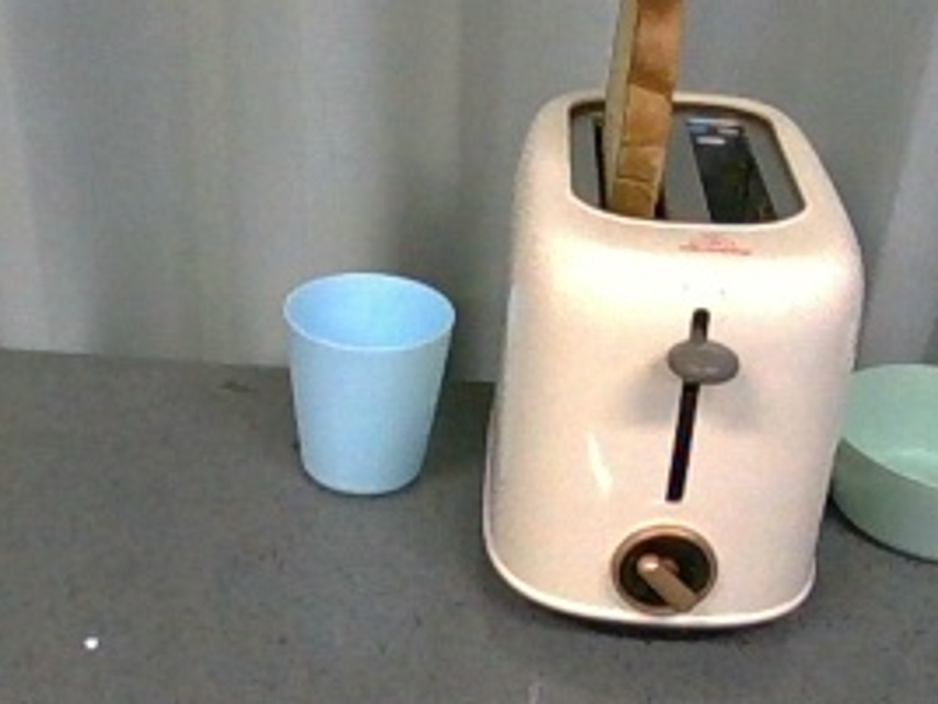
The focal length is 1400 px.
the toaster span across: 0.12 m
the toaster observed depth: 0.49 m
